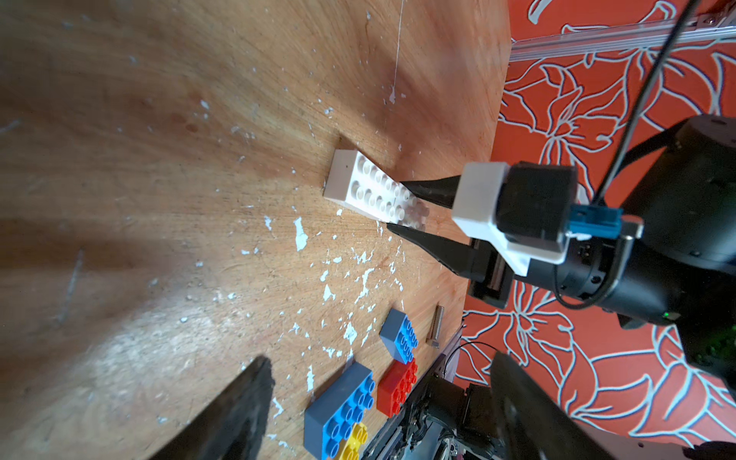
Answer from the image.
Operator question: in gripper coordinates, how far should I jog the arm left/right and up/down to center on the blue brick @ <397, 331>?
2.7 centimeters to the right; 13.0 centimeters down

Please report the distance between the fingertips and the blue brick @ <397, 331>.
Roughly 18.7 centimeters

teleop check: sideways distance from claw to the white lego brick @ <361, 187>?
0.7 centimeters to the left

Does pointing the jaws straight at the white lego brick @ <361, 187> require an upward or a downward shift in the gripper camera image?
Up

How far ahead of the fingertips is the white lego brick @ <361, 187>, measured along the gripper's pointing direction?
Roughly 10.0 centimeters

